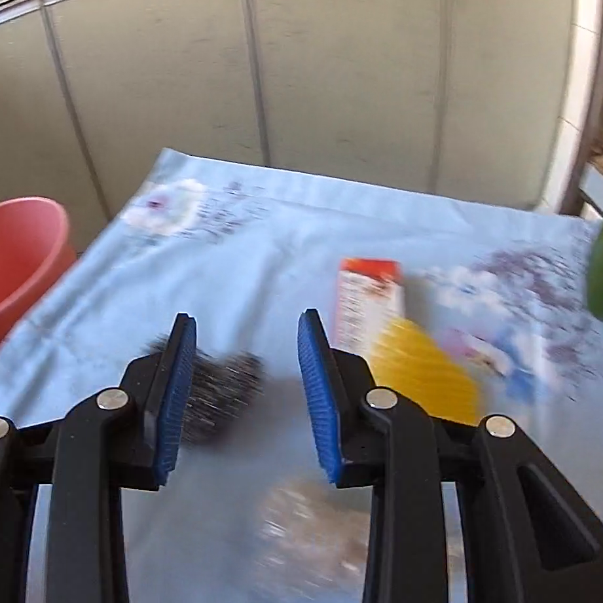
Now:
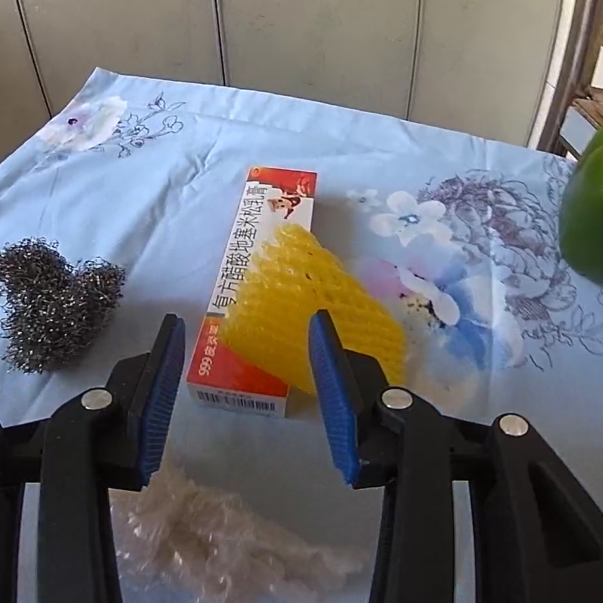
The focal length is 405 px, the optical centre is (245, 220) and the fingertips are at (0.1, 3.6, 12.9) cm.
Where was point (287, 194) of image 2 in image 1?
[377, 282]
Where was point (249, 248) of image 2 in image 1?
[359, 332]
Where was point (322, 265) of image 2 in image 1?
[415, 342]
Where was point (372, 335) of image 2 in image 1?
[457, 392]
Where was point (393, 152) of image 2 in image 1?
[449, 232]
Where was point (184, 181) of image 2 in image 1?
[280, 269]
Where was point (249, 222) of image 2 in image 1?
[353, 309]
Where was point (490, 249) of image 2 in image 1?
[531, 309]
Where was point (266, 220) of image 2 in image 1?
[366, 306]
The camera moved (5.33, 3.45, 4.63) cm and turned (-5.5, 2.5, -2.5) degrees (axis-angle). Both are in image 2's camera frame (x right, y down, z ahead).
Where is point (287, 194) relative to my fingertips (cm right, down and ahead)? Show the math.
Match in image 1: (377, 282)
Lens distortion: too large to triangulate
Estimated depth ≈ 21.8 cm
Right of the camera = (x − centre x) × depth ÷ focal length = (287 − 245) × 21.8 ÷ 405 = 2.3 cm
Down from the camera = (y − centre y) × depth ÷ focal length = (194 − 220) × 21.8 ÷ 405 = -1.4 cm
From the fingertips = (right, down, depth) − fingertips = (2.3, -1.4, 21.8) − (0.1, 3.6, 12.9) = (2.2, -5.0, 8.9) cm
Between the fingers? no
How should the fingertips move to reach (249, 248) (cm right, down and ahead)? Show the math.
Match in image 1: (359, 332)
Lens distortion: too large to triangulate
Estimated depth ≈ 19.2 cm
Right of the camera = (x − centre x) × depth ÷ focal length = (249 − 245) × 19.2 ÷ 405 = 0.2 cm
Down from the camera = (y − centre y) × depth ÷ focal length = (248 − 220) × 19.2 ÷ 405 = 1.3 cm
From the fingertips = (right, down, depth) − fingertips = (0.2, 1.3, 19.2) − (0.1, 3.6, 12.9) = (0.1, -2.3, 6.3) cm
Between the fingers? no
